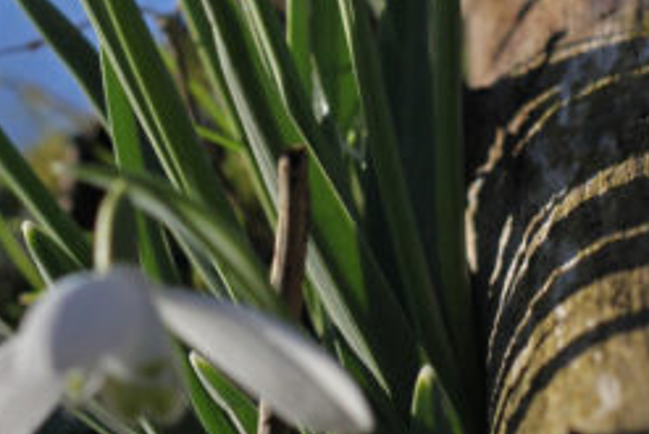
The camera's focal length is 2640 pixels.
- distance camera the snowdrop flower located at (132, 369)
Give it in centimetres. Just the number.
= 23.6
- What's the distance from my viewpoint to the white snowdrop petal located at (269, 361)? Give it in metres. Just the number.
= 0.228
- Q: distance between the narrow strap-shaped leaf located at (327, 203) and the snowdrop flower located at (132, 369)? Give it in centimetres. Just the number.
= 7.4
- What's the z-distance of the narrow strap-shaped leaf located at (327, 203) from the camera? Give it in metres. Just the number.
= 0.306
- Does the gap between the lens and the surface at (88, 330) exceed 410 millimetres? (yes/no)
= no
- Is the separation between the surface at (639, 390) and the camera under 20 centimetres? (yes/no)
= no
